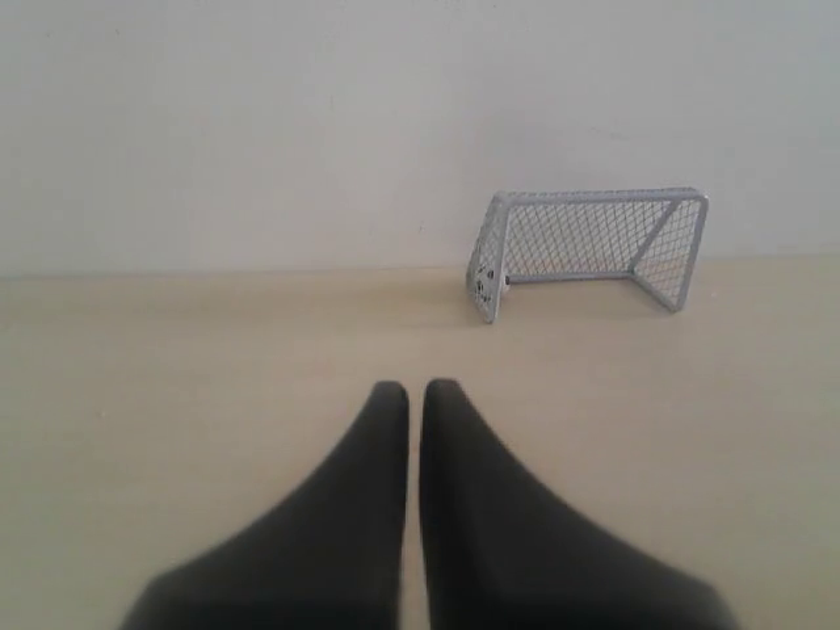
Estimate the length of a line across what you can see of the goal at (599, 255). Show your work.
Physical span ≈ 21.8 cm
Opposite edges: (471, 258), (698, 253)
Span in the image = √((698 - 471)² + (258 - 253)²) = 227 px
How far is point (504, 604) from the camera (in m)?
0.05
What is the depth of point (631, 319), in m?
0.62
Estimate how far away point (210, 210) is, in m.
0.65
